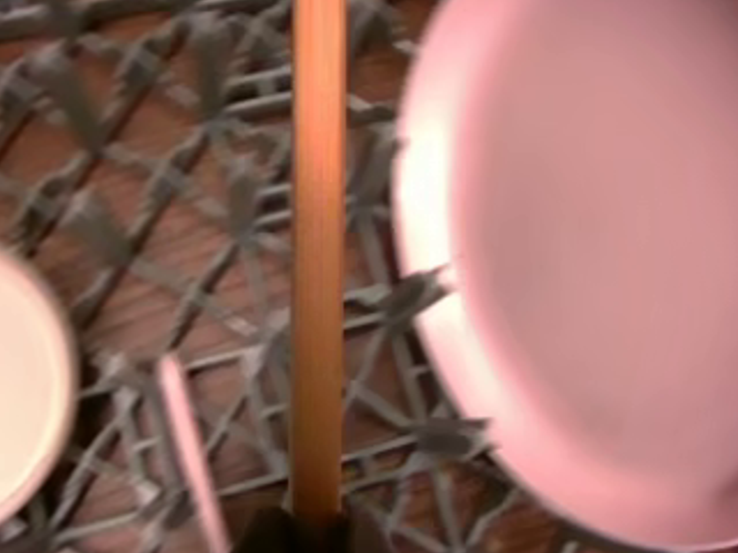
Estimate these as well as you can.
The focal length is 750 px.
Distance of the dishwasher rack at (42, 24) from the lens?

roughly 31.4 cm

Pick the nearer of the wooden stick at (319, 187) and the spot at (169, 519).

the wooden stick at (319, 187)

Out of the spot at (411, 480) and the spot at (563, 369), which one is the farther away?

the spot at (411, 480)

